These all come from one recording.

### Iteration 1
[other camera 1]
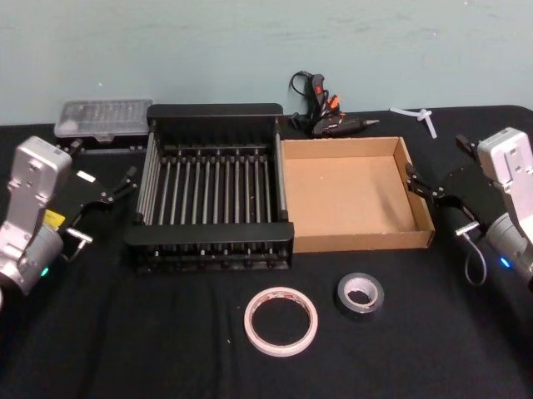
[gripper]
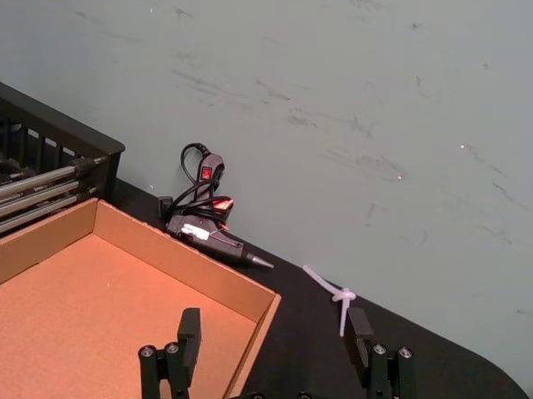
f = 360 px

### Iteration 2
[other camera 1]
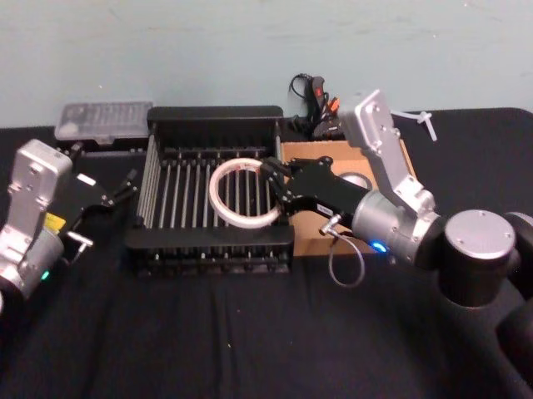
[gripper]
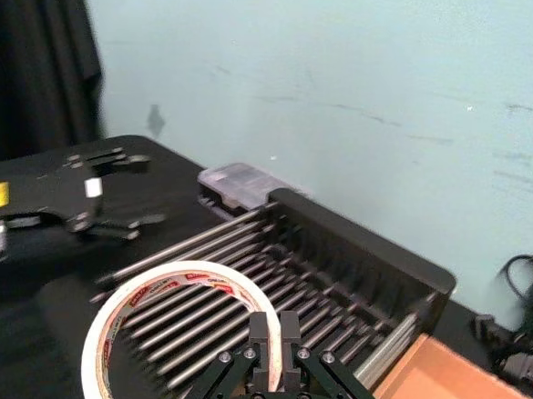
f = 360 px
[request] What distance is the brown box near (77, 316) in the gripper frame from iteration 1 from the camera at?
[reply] About 10.5 inches.
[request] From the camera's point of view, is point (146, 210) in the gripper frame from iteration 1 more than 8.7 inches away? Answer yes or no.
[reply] Yes.
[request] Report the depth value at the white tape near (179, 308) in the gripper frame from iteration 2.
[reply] About 13.9 inches.
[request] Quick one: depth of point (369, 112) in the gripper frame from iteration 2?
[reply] About 16.5 inches.
